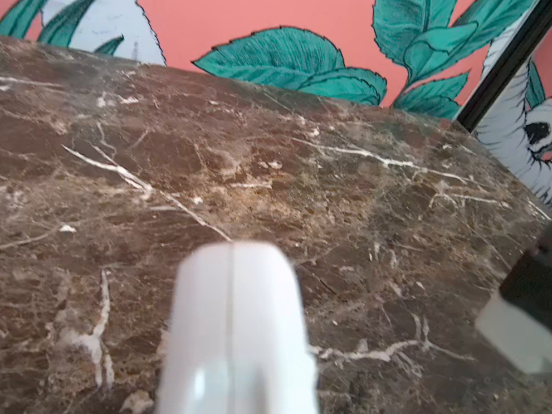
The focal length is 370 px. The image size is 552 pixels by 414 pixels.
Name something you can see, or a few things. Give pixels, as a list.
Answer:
- remote control [233,371]

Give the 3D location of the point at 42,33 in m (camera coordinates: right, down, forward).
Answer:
(-0.265, -0.182, 0.429)

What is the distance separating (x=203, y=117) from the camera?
16.13 inches

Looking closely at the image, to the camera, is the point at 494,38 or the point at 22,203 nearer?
the point at 22,203

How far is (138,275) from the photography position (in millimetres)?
242

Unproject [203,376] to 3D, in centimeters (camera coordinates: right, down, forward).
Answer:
(-1.3, 2.9, 6.6)

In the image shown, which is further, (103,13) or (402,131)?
(402,131)

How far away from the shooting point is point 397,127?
588mm

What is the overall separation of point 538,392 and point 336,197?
0.749 feet

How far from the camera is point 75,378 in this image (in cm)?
18.6

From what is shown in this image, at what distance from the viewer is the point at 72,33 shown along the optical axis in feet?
1.445

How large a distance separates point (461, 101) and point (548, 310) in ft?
2.297

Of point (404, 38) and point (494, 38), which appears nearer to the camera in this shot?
point (404, 38)

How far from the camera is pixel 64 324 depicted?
0.665 ft

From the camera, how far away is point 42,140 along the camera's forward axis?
29.8cm

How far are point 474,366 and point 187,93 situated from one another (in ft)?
1.236

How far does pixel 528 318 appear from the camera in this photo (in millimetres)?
141
